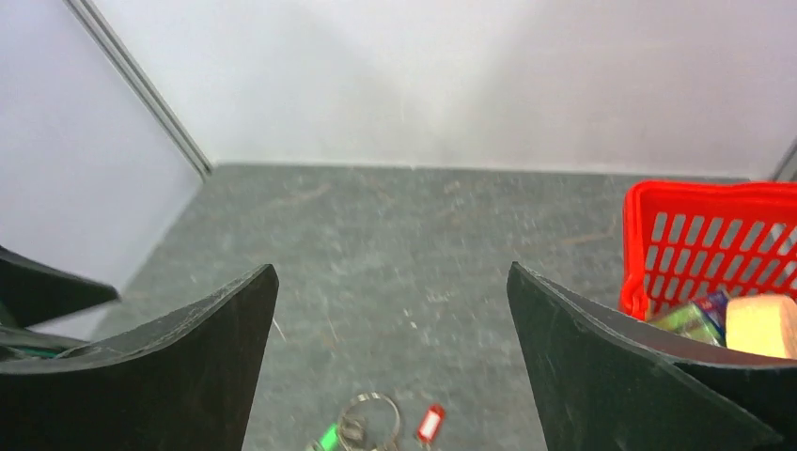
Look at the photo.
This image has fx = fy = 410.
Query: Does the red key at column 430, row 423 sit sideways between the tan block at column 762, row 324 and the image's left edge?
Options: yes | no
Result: yes
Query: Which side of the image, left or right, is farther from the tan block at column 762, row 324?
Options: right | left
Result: left
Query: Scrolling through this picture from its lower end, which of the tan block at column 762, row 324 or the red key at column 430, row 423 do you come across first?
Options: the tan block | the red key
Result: the red key
